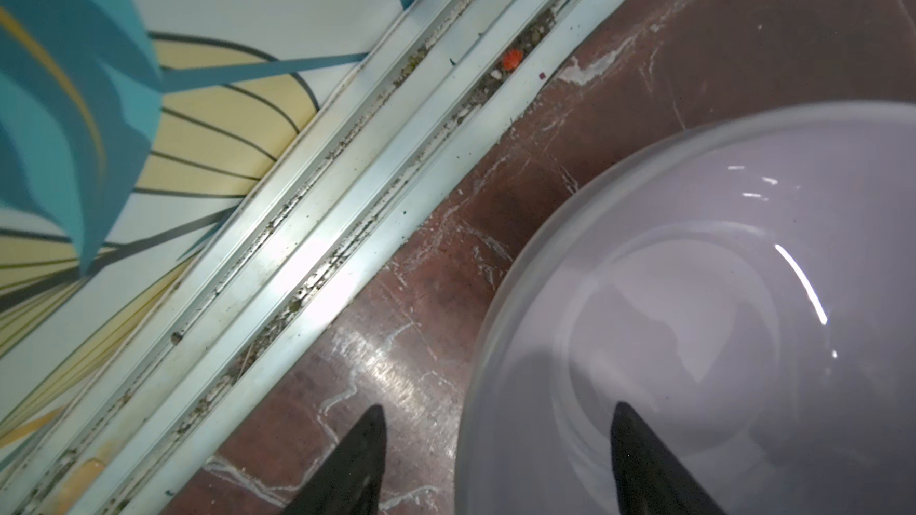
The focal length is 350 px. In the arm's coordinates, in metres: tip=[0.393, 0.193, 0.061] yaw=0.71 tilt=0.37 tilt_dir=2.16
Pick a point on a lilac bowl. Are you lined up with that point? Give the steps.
Lilac bowl: pixel (756, 288)
Where the gripper would land: (489, 343)
Error right in the picture: about 0.091 m
Error up in the picture: about 0.026 m
Picture right, in the arm's axes = (cos(yaw), sin(yaw)) = (cos(0.71), sin(0.71)) = (0.758, 0.652)
Picture up, in the arm's axes = (-sin(yaw), cos(yaw)) = (-0.652, 0.758)
Move = error right * picture right + error up * picture up = 0.091 * (0.758, 0.652) + 0.026 * (-0.652, 0.758) = (0.052, 0.079) m
Target = tip + move = (0.393, 0.193) + (0.052, 0.079) = (0.445, 0.272) m
Distance to move = sqrt(0.052^2 + 0.079^2) = 0.095 m
Lined up (within 0.02 m)? 0.095 >= 0.02, so no
